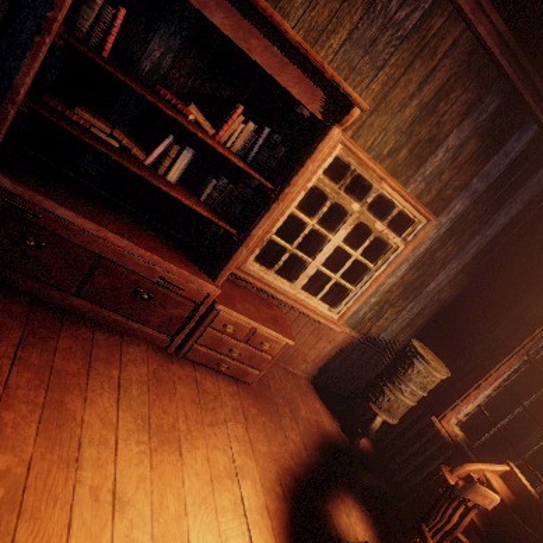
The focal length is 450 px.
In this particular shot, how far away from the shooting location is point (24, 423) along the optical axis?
2591 mm

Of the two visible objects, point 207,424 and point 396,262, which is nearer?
point 207,424

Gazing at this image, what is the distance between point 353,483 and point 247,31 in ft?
13.3

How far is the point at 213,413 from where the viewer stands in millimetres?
3809

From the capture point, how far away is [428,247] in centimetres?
507

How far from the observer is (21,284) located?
3.51 meters

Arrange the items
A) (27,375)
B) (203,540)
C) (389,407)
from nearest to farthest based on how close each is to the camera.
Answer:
(203,540) → (27,375) → (389,407)

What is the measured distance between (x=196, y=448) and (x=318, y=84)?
2.88 metres

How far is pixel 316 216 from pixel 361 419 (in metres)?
2.84

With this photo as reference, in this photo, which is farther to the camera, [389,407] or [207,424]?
[389,407]

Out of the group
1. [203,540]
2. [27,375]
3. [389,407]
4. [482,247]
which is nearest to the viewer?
[203,540]

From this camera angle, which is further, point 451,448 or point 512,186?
point 512,186

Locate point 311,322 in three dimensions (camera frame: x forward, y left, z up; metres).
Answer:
(5.16, -0.47, -0.62)

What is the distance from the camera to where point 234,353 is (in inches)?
168

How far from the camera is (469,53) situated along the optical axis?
13.5 feet

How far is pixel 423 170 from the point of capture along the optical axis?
4562 millimetres

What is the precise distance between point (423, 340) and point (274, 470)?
2.82 m

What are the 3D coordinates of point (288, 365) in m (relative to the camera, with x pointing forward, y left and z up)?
(5.42, -0.22, -1.19)

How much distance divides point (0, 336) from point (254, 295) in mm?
2342

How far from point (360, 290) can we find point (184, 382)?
2.27 m

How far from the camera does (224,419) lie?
3.84 metres

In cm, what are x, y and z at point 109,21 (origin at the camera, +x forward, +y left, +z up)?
(337, 114, 175)

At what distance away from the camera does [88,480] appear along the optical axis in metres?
2.54
